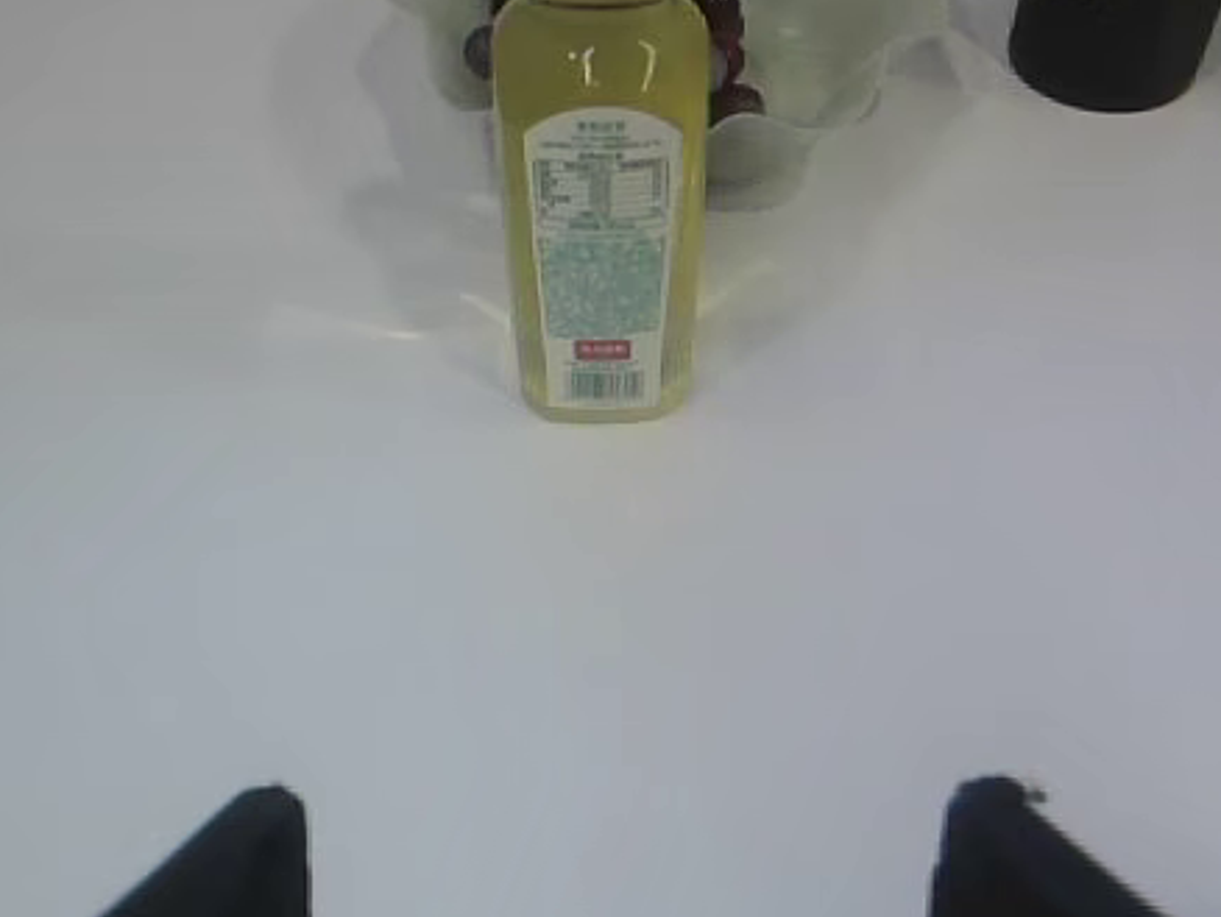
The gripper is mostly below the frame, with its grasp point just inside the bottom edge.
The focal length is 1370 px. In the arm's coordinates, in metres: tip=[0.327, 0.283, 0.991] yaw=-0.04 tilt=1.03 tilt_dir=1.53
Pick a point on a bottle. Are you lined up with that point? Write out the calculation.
Bottle: pixel (597, 174)
Spot straight below the gripper: below the picture
Offset right in the picture ≈ -0.004 m
Offset up in the picture ≈ 0.263 m
Picture right, in the arm's axes = (cos(yaw), sin(yaw)) = (cos(-0.04), sin(-0.04)) = (0.999, -0.040)
Picture up, in the arm's axes = (-sin(yaw), cos(yaw)) = (0.040, 0.999)
Move = offset right * picture right + offset up * picture up = -0.004 * (0.999, -0.040) + 0.263 * (0.040, 0.999) = (0.007, 0.263) m
Target = tip + move = (0.327, 0.283) + (0.007, 0.263) = (0.334, 0.546) m
Length of the move = sqrt(0.007^2 + 0.263^2) = 0.263 m
Lined up (within 0.02 m)? 0.263 >= 0.02, so no
